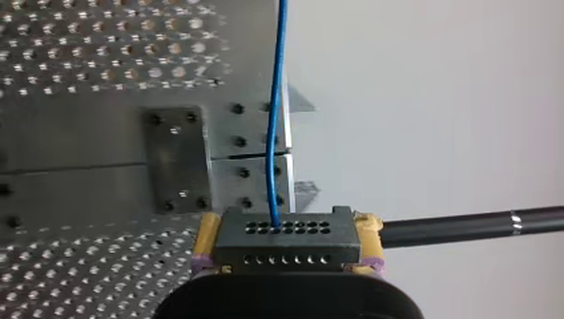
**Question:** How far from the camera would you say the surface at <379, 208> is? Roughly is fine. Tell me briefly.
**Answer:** Looks like 0.45 metres.

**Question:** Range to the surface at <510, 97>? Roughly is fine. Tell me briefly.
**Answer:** Around 0.42 metres.

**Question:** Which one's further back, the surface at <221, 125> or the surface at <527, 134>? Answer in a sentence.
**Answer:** It's the surface at <527, 134>.

